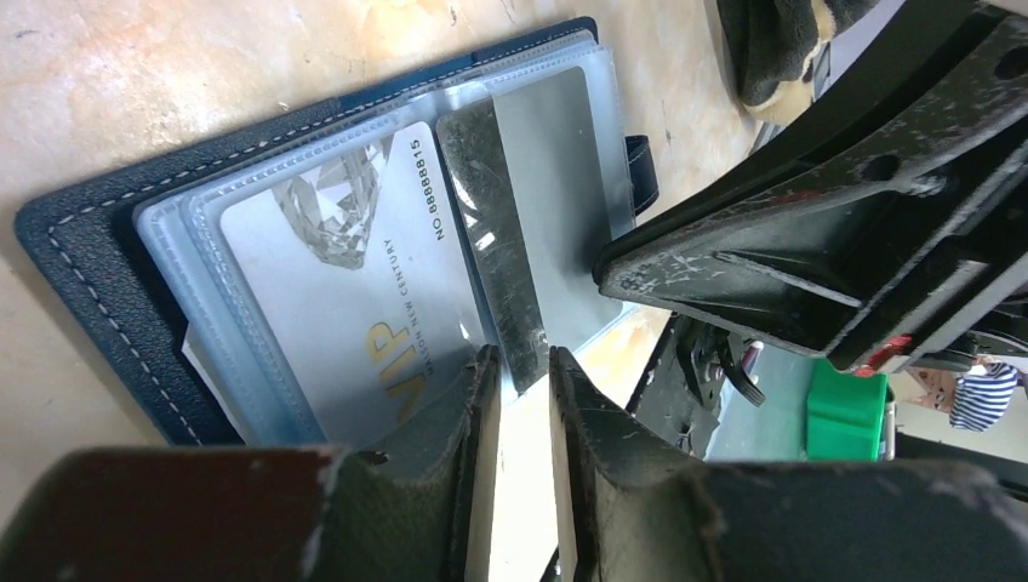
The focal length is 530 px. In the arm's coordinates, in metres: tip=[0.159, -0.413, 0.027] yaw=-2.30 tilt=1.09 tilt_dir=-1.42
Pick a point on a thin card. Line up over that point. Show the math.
Thin card: at (344, 245)
Spot straight below the gripper: (503, 355)
Gap right in the picture ≈ -0.053 m
Gap up in the picture ≈ 0.034 m
Picture right, in the arm's axes = (cos(yaw), sin(yaw)) = (cos(-2.30), sin(-2.30)) = (-0.666, -0.746)
Picture up, in the arm's axes = (-sin(yaw), cos(yaw)) = (0.746, -0.666)
Move = gap right * picture right + gap up * picture up = -0.053 * (-0.666, -0.746) + 0.034 * (0.746, -0.666) = (0.061, 0.017) m
Goal = tip + move = (0.159, -0.413) + (0.061, 0.017) = (0.220, -0.396) m
Distance to move = sqrt(0.061^2 + 0.017^2) = 0.063 m
Lined up already (within 0.02 m)? 0.063 >= 0.02, so no
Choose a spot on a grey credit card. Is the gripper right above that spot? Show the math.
Grey credit card: at (519, 138)
Spot straight below the gripper: (503, 355)
Gap right in the picture ≈ 0.000 m
Gap up in the picture ≈ 0.062 m
Picture right, in the arm's axes = (cos(yaw), sin(yaw)) = (cos(-2.30), sin(-2.30)) = (-0.666, -0.746)
Picture up, in the arm's axes = (-sin(yaw), cos(yaw)) = (0.746, -0.666)
Move = gap right * picture right + gap up * picture up = 0.000 * (-0.666, -0.746) + 0.062 * (0.746, -0.666) = (0.046, -0.041) m
Goal = tip + move = (0.159, -0.413) + (0.046, -0.041) = (0.205, -0.454) m
Distance to move = sqrt(0.046^2 + (-0.041)^2) = 0.062 m
Lined up (within 0.02 m)? 0.062 >= 0.02, so no
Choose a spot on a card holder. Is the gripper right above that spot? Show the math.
Card holder: at (76, 230)
Spot straight below the gripper: (503, 355)
Gap right in the picture ≈ -0.095 m
Gap up in the picture ≈ 0.037 m
Picture right, in the arm's axes = (cos(yaw), sin(yaw)) = (cos(-2.30), sin(-2.30)) = (-0.666, -0.746)
Picture up, in the arm's axes = (-sin(yaw), cos(yaw)) = (0.746, -0.666)
Move = gap right * picture right + gap up * picture up = -0.095 * (-0.666, -0.746) + 0.037 * (0.746, -0.666) = (0.091, 0.046) m
Goal = tip + move = (0.159, -0.413) + (0.091, 0.046) = (0.250, -0.367) m
Distance to move = sqrt(0.091^2 + 0.046^2) = 0.102 m
Lined up (within 0.02 m)? 0.102 >= 0.02, so no
